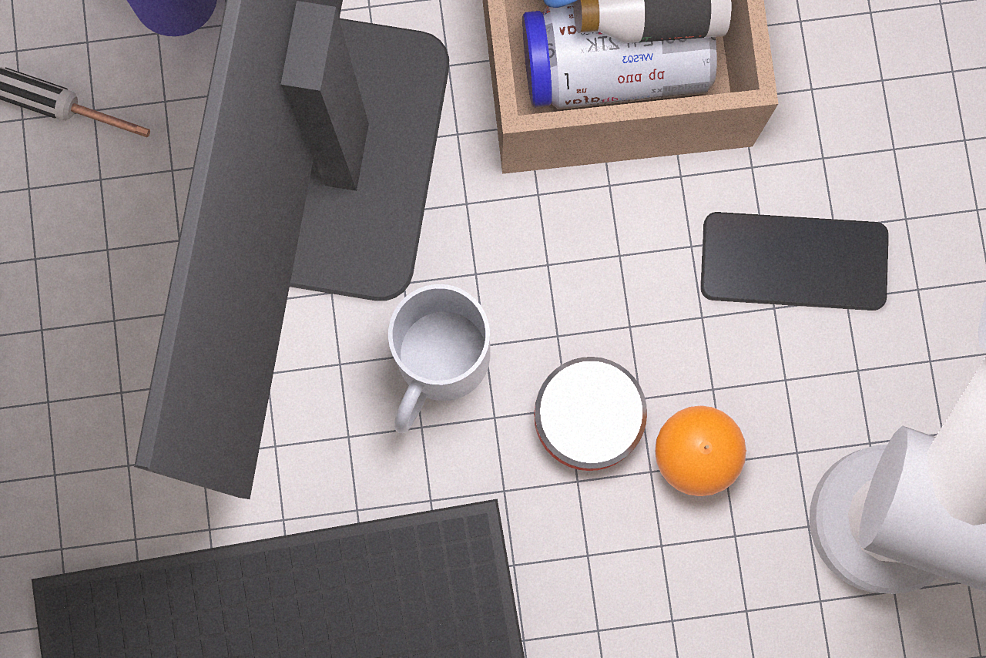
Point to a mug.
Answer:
[437,347]

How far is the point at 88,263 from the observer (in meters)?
1.286

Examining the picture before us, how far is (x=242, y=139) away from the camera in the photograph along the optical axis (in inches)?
36.73

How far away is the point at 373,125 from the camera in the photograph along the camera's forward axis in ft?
4.240

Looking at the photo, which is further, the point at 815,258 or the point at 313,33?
the point at 815,258

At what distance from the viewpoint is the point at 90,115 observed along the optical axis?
128.8 cm

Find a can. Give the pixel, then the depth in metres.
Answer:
(590,413), 1.233 metres

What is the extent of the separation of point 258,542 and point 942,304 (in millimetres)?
561

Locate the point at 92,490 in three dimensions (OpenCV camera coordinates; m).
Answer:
(-0.309, 0.124, 1.260)

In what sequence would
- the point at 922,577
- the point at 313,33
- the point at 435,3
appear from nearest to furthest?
the point at 313,33 < the point at 922,577 < the point at 435,3

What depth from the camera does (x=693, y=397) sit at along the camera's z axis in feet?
4.167

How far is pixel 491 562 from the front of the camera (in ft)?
4.061

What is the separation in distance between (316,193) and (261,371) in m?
0.204

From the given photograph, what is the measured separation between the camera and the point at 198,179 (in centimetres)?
85.4

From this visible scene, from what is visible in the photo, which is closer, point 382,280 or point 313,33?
point 313,33

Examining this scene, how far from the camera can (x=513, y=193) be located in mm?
1294

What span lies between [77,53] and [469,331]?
1.272 ft

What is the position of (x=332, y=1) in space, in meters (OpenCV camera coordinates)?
(-0.116, -0.236, 1.179)

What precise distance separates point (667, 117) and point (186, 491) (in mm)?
463
